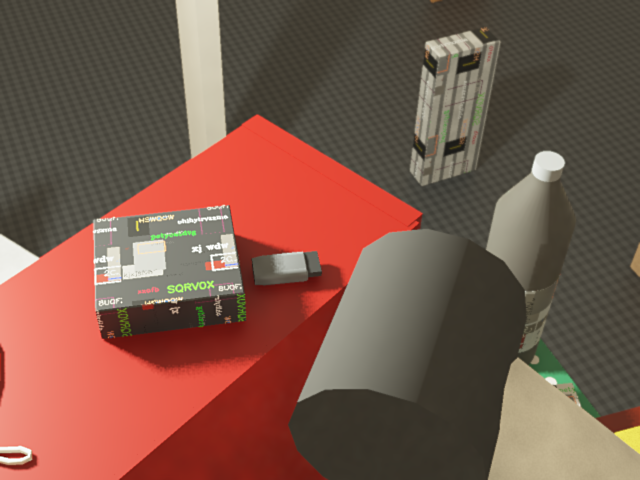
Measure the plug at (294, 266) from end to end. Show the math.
True size ≈ 4.2 cm
Endpoints: (253, 271), (319, 264)
Apparent size = √((319 − 253)² + (271 − 264)²) = 66 px
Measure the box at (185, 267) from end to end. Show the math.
True size ≈ 8.6 cm
Endpoints: (95, 279), (238, 261)
Apparent size = √((238 − 95)² + (279 − 261)²) = 144 px
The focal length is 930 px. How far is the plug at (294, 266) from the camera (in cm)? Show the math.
Depth = focal length × true size ÷ apparent size = 930 × 4.2 ÷ 66 = 59.2 cm
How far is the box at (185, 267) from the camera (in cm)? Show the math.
Depth = focal length × true size ÷ apparent size = 930 × 8.6 ÷ 144 = 55.5 cm
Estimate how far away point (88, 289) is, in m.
0.591
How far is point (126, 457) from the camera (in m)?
0.508
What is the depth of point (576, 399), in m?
1.054
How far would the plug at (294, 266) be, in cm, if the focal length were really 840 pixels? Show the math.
Depth = focal length × true size ÷ apparent size = 840 × 4.2 ÷ 66 = 53.5 cm
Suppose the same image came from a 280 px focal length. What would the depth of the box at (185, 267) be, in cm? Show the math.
Depth = focal length × true size ÷ apparent size = 280 × 8.6 ÷ 144 = 16.7 cm
